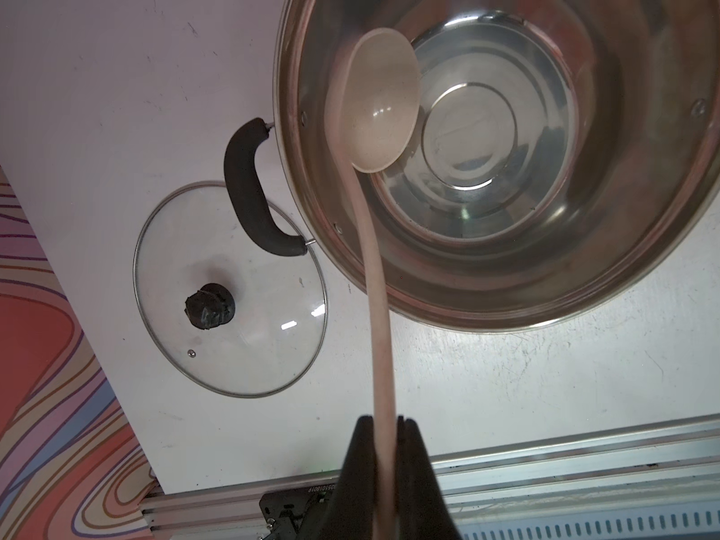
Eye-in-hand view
What is the distance between the camera and the steel pot located at (686, 223)? I need it in centimeters.
Answer:
16.0 cm.
Roughly how much farther back than the point at (268, 41) is the point at (56, 384)? I need it in centimeters.
Answer:
14.9 cm.
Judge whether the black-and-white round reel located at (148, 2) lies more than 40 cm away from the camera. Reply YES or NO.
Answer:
Not in the image.
Camera distance of the point at (222, 371)? I need it in centimeters.
Answer:
41.1 cm.
